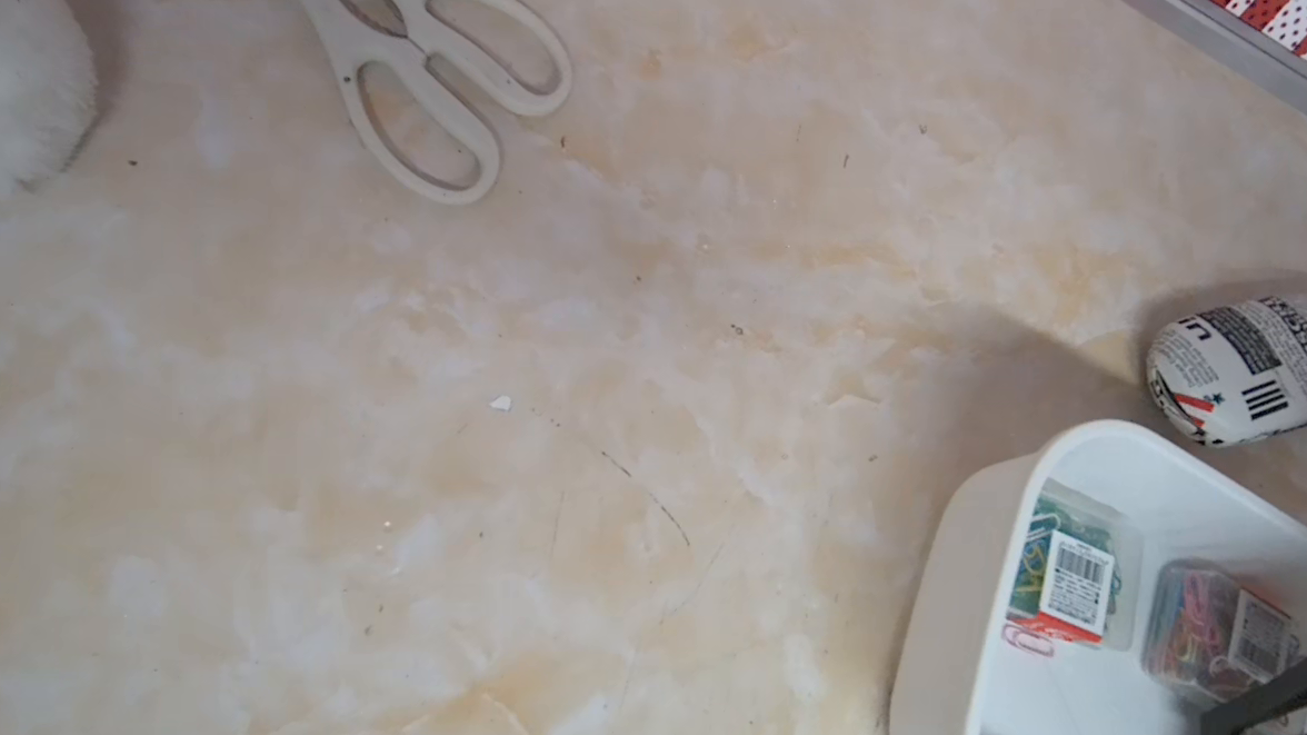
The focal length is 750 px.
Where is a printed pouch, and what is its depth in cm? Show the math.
Position in the image: (1270, 366)
Edge pixels: (1252, 297), (1288, 430)
Size in the image = sqrt((1288 - 1252)**2 + (430 - 297)**2) = 138 px
Actual size ~ 6.6 cm
Distance from the camera = focal length * actual size / size in the image = 750 * 6.6 / 138 = 35.9 cm
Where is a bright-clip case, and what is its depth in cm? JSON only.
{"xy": [1210, 637], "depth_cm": 33.3}
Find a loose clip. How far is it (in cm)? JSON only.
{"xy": [1031, 645], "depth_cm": 32.2}
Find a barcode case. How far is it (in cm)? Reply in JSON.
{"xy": [1070, 577], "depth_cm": 30.4}
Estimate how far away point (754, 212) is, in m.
0.321
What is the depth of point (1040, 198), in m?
0.372
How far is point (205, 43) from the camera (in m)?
0.264
